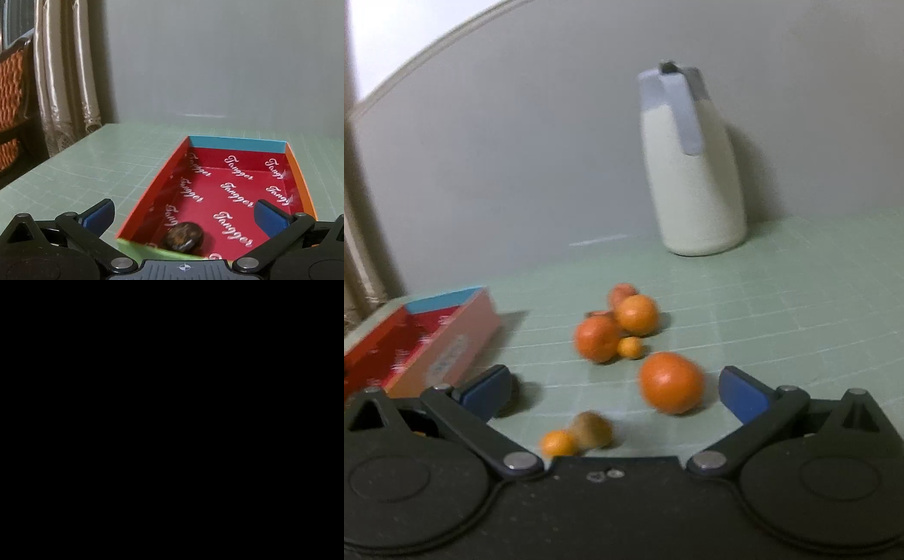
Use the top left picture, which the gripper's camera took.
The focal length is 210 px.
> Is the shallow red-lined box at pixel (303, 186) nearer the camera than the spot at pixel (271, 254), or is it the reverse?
spot at pixel (271, 254)
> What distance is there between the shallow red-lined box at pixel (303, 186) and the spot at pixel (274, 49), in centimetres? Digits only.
41.0
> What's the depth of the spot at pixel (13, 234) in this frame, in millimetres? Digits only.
67
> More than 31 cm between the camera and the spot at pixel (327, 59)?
yes
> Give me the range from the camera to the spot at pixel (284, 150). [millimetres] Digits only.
305
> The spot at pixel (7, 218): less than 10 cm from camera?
no
